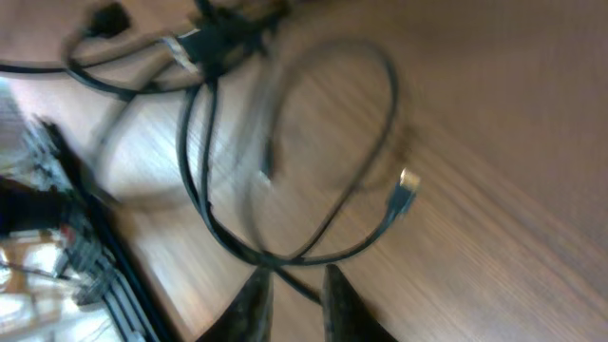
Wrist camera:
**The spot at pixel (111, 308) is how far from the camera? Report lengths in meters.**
0.393m

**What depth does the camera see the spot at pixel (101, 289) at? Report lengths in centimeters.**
40.3cm

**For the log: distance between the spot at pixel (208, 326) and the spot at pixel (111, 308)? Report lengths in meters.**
0.151m

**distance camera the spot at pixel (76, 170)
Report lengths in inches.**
19.3in

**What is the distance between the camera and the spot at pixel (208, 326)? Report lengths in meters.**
0.340m

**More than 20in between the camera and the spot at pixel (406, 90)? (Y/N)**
N

